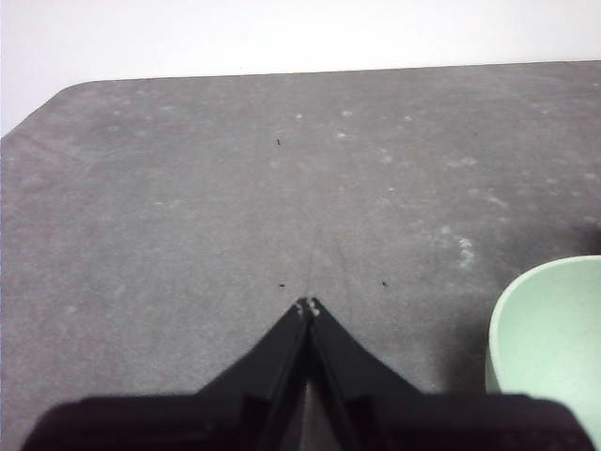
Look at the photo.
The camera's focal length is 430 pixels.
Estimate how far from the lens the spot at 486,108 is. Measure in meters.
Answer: 0.57 meters
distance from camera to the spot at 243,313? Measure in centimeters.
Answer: 29 centimeters
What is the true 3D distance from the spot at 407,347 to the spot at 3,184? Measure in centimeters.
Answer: 43 centimeters
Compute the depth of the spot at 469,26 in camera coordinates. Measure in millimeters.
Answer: 709 millimeters
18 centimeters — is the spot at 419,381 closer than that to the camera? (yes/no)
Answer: no
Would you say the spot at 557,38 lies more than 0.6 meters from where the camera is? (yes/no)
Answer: yes
